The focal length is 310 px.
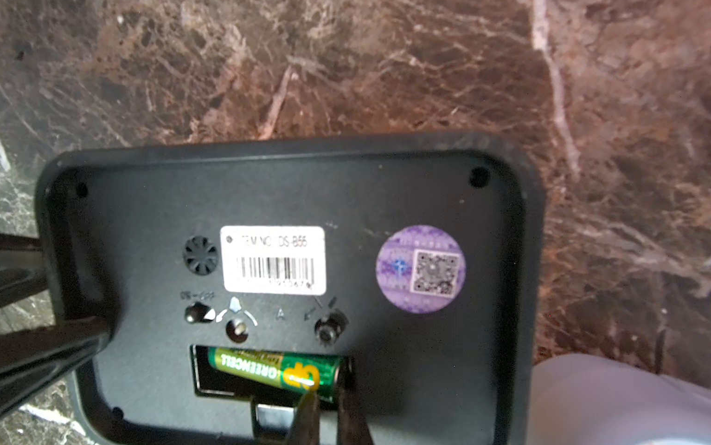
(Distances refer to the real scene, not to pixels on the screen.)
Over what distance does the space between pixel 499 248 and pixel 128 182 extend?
109 millimetres

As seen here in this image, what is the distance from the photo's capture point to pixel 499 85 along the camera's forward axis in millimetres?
112

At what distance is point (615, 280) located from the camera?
4.69 inches

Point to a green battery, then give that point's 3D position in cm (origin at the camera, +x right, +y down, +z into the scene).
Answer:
(274,369), at (-2.6, 4.3, 9.5)

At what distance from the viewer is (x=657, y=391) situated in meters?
0.097

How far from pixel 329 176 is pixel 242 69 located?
2.55 inches

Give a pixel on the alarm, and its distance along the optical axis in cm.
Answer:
(317, 275), 9.0 cm

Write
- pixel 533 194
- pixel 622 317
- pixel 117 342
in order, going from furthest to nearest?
pixel 622 317 → pixel 117 342 → pixel 533 194

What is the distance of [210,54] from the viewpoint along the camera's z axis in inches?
4.63

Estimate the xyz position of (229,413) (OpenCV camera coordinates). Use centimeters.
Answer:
(-4.3, 6.0, 10.0)

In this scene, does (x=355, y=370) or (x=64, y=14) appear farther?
(x=64, y=14)

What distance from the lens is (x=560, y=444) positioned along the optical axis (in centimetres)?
9.4

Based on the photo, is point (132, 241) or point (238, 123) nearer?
point (132, 241)

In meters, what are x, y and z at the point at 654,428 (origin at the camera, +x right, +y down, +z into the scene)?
(0.076, 0.050, 0.088)

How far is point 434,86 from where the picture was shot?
11.3cm

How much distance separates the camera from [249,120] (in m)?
0.120

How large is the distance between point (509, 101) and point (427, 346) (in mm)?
81

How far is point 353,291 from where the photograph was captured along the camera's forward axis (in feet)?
0.296

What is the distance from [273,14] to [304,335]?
10.7 centimetres
